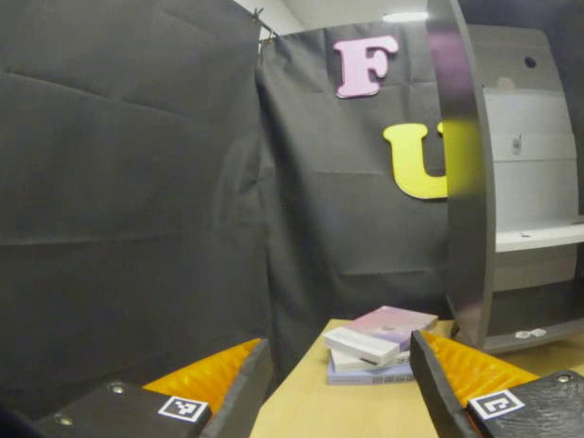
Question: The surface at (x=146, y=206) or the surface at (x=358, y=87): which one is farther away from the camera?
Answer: the surface at (x=358, y=87)

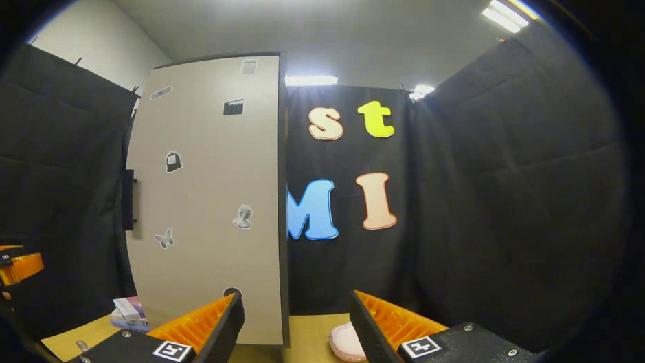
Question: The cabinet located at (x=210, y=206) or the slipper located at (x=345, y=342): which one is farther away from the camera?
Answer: the slipper

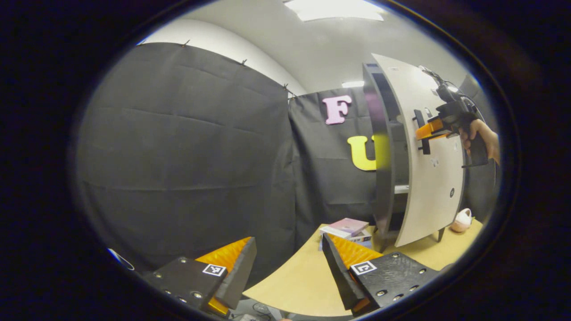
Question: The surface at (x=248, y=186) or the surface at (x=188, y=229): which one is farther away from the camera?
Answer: the surface at (x=248, y=186)

